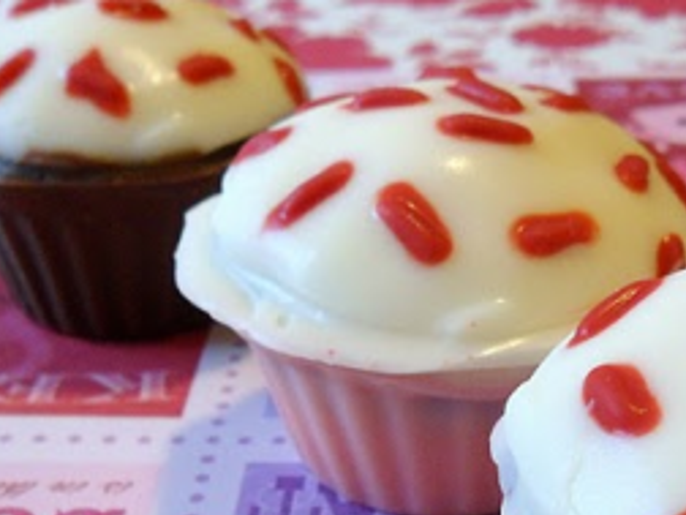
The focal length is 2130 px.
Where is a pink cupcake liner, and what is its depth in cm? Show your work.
Pixel: (390, 437)
Edge pixels: (251, 347), (499, 483)
Size in pixels = √((499 − 251)² + (483 − 347)²) = 283 px
True size ≈ 2.1 cm
Distance from the camera = focal length × true size / size in pixels = 2130 × 2.1 / 283 = 15.8 cm
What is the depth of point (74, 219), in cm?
18.0
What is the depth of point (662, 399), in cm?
12.7
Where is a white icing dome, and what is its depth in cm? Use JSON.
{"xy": [434, 224], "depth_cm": 14.9}
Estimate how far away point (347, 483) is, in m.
0.166
